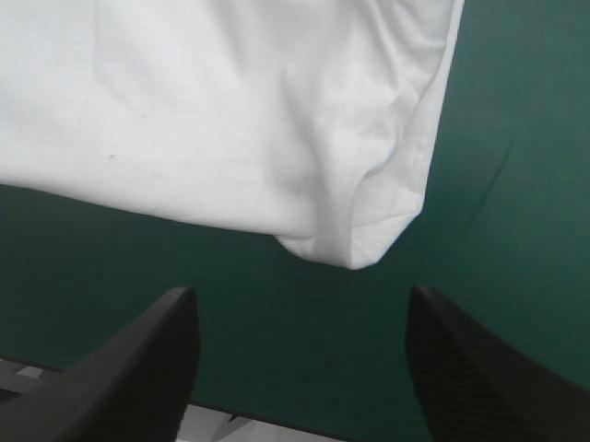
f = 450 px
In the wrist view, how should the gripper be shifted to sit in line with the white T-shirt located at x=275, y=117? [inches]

0.4 inches left, then 1.5 inches up.

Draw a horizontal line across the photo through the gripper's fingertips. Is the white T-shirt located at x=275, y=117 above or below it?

Above.

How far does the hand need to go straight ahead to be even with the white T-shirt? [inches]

3.5 inches.

